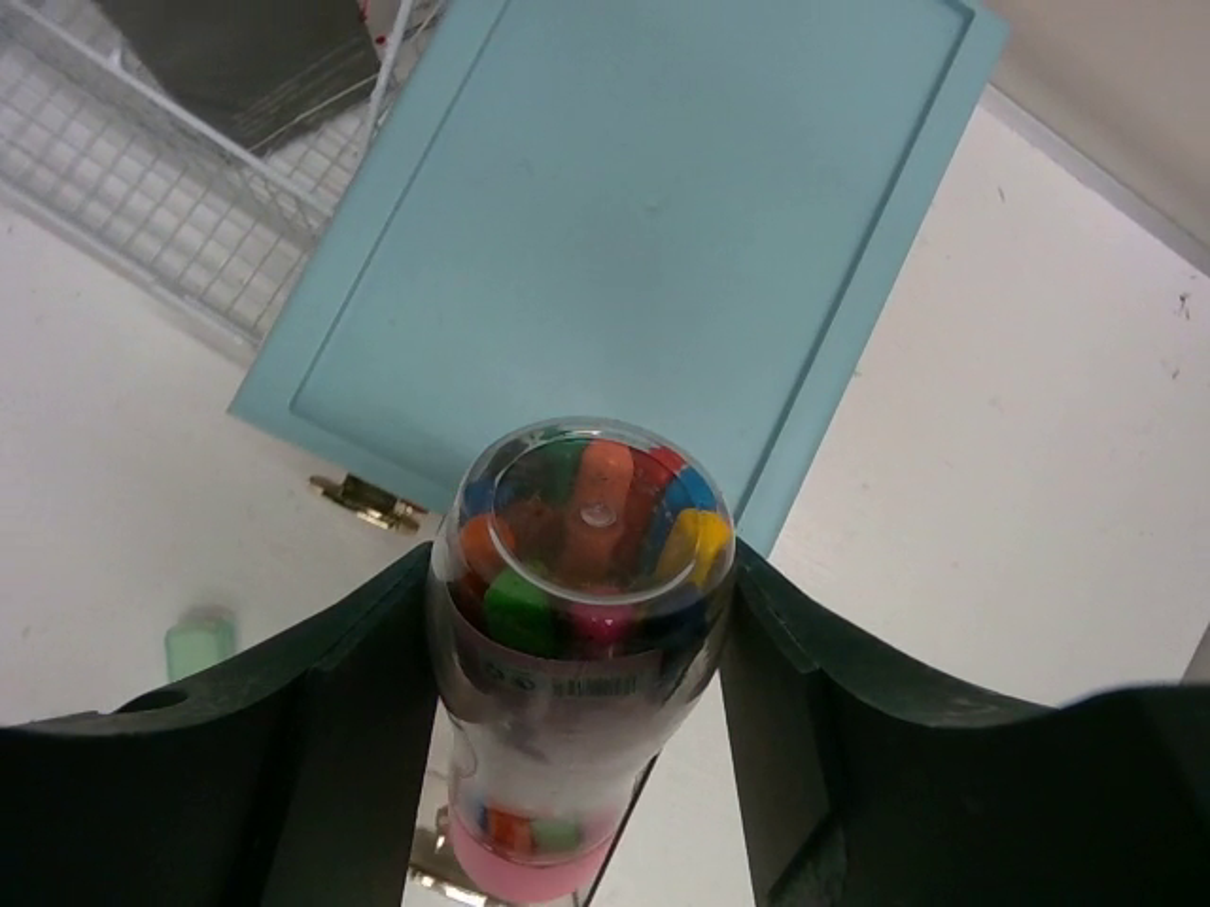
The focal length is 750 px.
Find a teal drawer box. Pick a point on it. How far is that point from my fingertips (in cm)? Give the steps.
Where the fingertips would meet: pixel (582, 556), depth ≈ 14.9 cm
Teal drawer box: pixel (639, 212), depth ≈ 23.2 cm
Forward = object depth − fingertip depth = 23.2 − 14.9 = 8.3 cm
Right of the fingertips ≈ 1.5 cm
Down from the fingertips ≈ -9.6 cm
Total distance = √(forward² + right² + down²) = √(8.3² + 1.5² + (-9.6)²) = 12.8 cm
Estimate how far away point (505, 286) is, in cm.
22.4
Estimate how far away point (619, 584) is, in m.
0.109
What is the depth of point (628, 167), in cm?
23.1
